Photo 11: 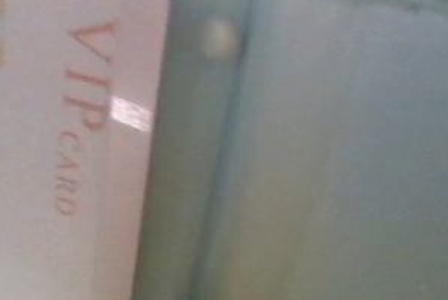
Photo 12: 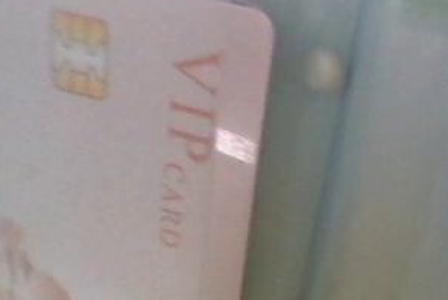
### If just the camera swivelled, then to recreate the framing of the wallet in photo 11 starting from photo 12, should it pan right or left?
right

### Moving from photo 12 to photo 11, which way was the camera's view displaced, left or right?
right

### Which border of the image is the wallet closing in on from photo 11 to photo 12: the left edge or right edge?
right edge

